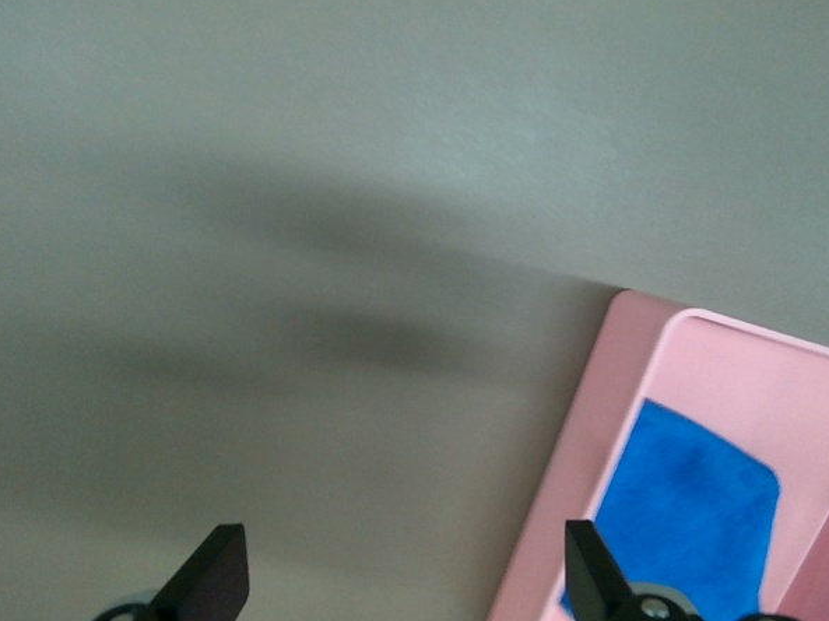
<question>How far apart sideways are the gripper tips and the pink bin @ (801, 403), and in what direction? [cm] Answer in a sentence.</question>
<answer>The left/right displacement of the pink bin relative to the tool tip is 27.3 centimeters to the right.</answer>
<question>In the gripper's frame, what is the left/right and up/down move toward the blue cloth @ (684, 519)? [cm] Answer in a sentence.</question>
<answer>In the tool frame, pointing the fingers straight at the blue cloth @ (684, 519) calls for a shift of 18.2 centimeters to the right and 9.6 centimeters down.</answer>
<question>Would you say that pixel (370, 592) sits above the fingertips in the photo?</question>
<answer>No.</answer>
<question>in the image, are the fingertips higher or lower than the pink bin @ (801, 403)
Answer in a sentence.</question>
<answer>In the image, the fingertips appear lower than the pink bin @ (801, 403).</answer>
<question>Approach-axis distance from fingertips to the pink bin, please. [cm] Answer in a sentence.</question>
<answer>The along-axis distance from the fingertips to the pink bin works out to 22.2 centimeters.</answer>
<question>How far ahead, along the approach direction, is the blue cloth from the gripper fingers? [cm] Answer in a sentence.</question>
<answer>In the gripper's forward direction, the gap from the tips to the blue cloth measures 20.3 centimeters.</answer>
